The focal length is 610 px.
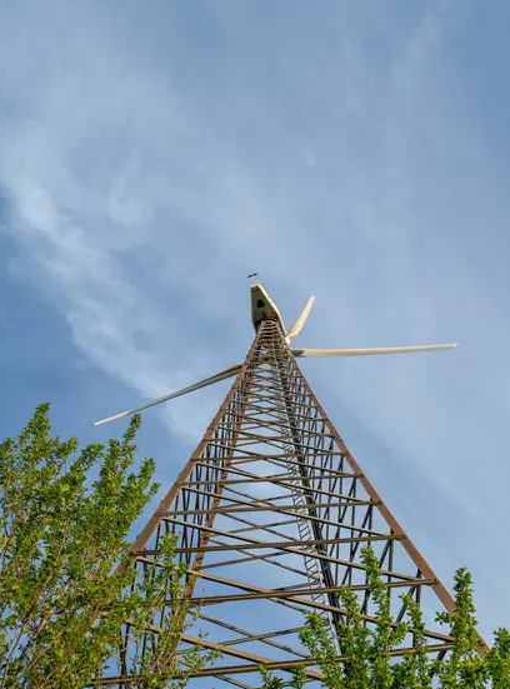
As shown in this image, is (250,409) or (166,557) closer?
(166,557)

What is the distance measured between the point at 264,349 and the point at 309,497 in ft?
22.1

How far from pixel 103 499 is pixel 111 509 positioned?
46cm

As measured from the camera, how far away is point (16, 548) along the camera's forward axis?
18.9 ft

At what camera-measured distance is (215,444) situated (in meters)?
10.5

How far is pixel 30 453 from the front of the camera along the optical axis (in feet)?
23.3

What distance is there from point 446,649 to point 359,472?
11.7 feet

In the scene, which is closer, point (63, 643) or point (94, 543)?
point (63, 643)

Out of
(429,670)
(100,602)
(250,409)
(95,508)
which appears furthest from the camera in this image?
(250,409)

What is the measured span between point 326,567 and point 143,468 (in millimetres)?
4742

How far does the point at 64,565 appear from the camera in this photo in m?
5.62

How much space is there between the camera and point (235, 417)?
1239 cm

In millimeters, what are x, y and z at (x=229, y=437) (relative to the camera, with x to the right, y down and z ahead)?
(-504, 1831, 11912)

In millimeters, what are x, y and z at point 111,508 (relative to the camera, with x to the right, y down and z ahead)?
(-1487, 1708, 6279)

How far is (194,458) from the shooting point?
9638mm

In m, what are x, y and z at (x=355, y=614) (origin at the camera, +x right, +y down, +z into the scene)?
(0.84, 2.25, 5.00)

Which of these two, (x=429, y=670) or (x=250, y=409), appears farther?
(x=250, y=409)

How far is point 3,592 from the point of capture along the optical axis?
528 cm

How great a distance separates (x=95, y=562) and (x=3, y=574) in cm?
88

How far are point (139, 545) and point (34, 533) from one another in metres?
1.55

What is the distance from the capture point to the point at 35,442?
7196 millimetres

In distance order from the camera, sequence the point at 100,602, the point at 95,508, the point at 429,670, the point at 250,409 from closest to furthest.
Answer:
the point at 429,670
the point at 100,602
the point at 95,508
the point at 250,409

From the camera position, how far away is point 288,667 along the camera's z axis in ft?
19.1
